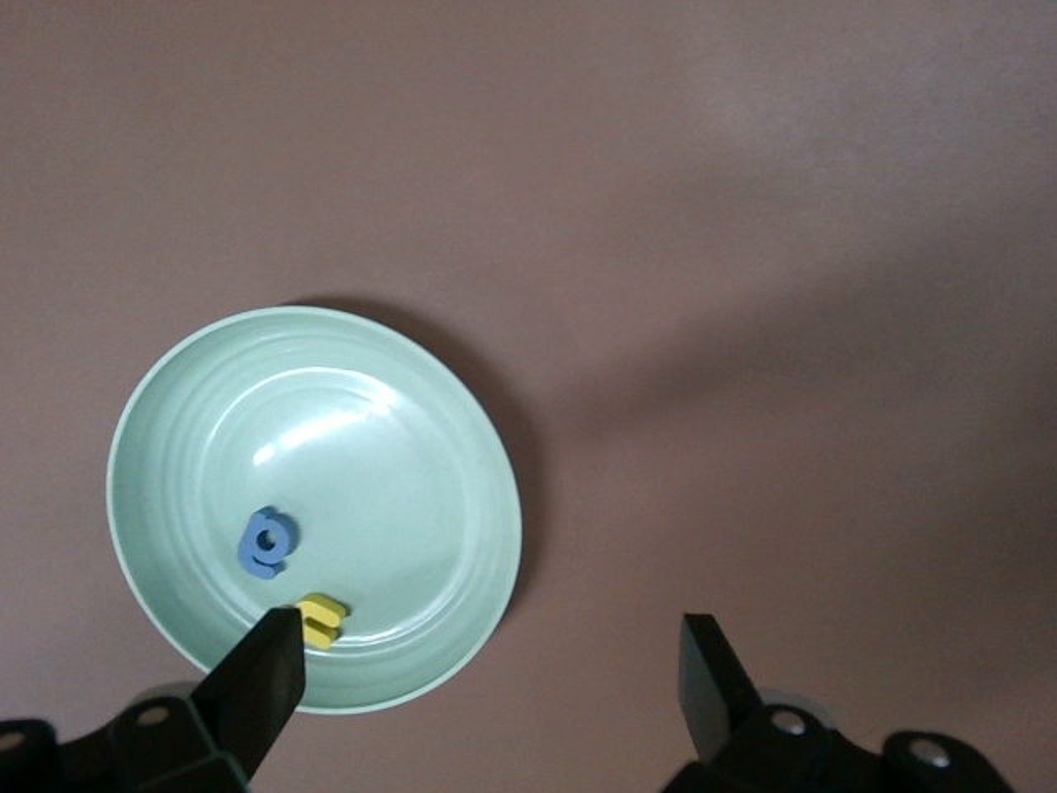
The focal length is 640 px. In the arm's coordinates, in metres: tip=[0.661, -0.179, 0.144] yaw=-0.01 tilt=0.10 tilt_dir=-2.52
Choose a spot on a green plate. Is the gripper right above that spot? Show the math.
Green plate: pixel (309, 413)
Spot straight below the gripper: (538, 486)
Gap right in the picture ~ -0.109 m
Gap up in the picture ~ 0.037 m
Picture right, in the arm's axes = (cos(yaw), sin(yaw)) = (cos(-0.01), sin(-0.01)) = (1.000, -0.010)
Picture up, in the arm's axes = (-sin(yaw), cos(yaw)) = (0.010, 1.000)
Move = gap right * picture right + gap up * picture up = -0.109 * (1.000, -0.010) + 0.037 * (0.010, 1.000) = (-0.109, 0.038) m
Target = tip + move = (0.661, -0.179) + (-0.109, 0.038) = (0.552, -0.141) m
Distance to move = sqrt((-0.109)**2 + 0.038**2) = 0.115 m
Lined up (within 0.02 m)? 0.115 >= 0.02, so no
